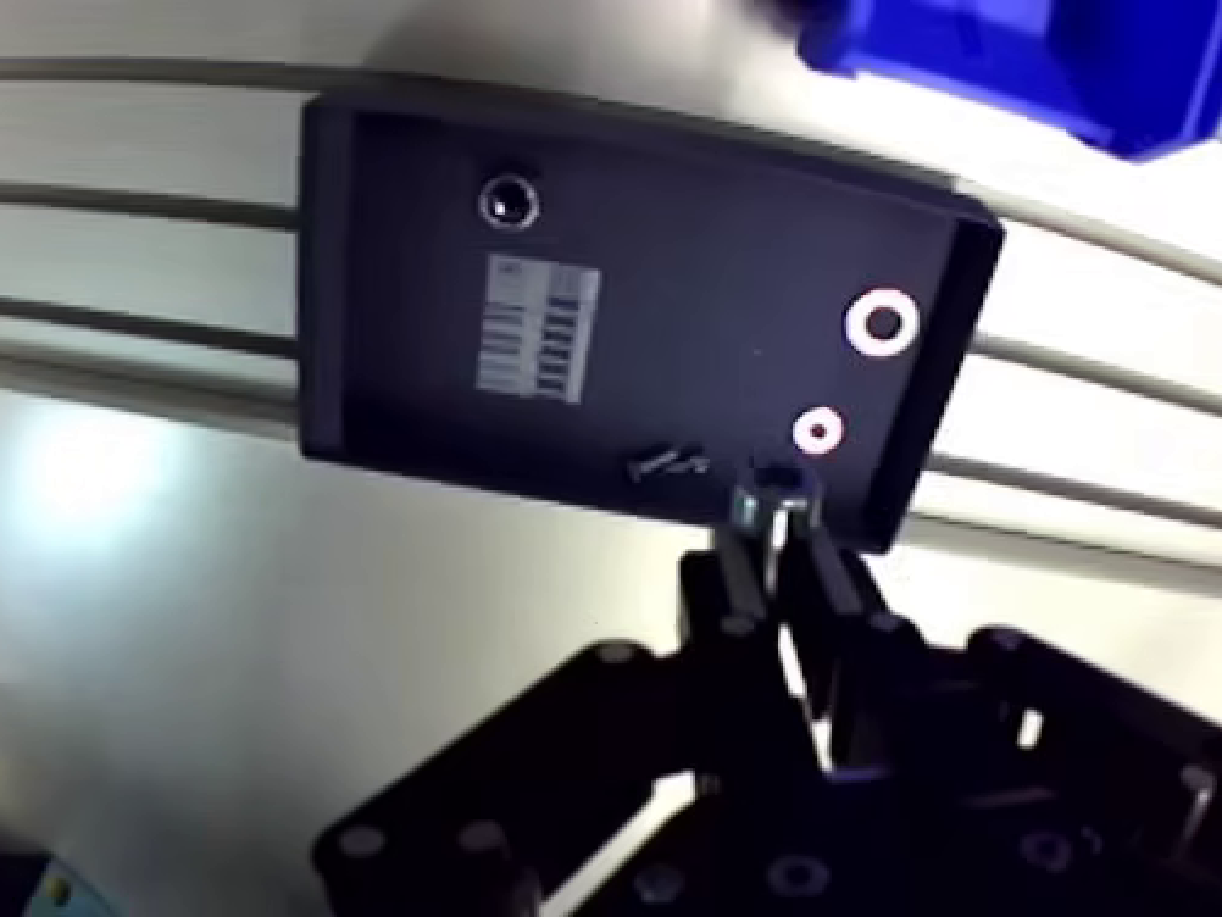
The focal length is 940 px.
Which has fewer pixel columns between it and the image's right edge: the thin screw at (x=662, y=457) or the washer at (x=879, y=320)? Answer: the washer
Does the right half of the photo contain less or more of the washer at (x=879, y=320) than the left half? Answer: more
